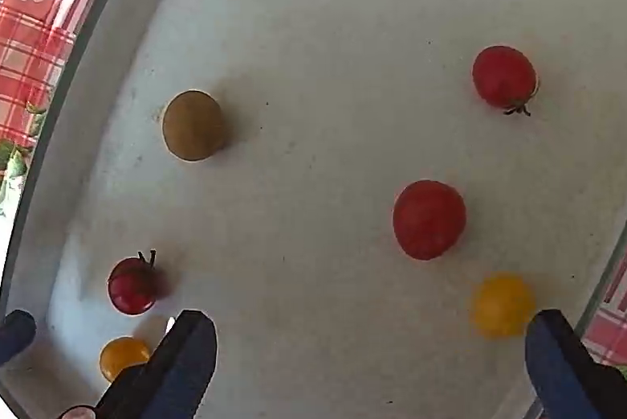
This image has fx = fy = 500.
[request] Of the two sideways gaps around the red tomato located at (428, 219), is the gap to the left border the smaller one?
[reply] No.
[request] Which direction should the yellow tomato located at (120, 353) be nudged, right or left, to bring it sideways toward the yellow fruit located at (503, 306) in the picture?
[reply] Right.
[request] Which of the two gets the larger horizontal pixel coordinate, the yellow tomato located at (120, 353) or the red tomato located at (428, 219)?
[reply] The red tomato.
